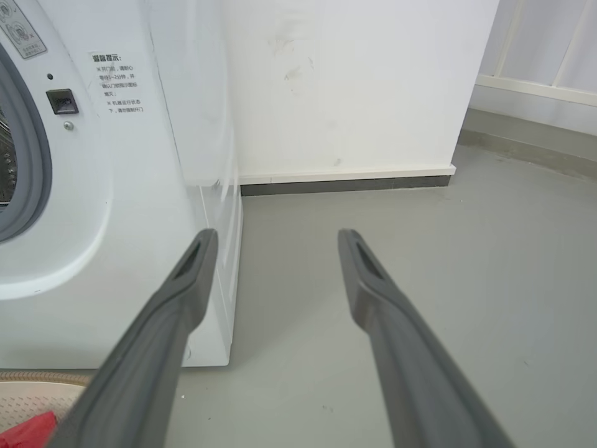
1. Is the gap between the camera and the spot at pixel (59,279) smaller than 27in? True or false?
True
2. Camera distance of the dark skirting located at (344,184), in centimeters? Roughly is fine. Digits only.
103
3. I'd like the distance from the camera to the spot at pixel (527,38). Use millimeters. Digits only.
1174
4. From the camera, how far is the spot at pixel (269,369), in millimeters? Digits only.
556
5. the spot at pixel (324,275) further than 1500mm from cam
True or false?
False
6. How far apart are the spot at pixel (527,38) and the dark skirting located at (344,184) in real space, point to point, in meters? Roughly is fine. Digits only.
0.91
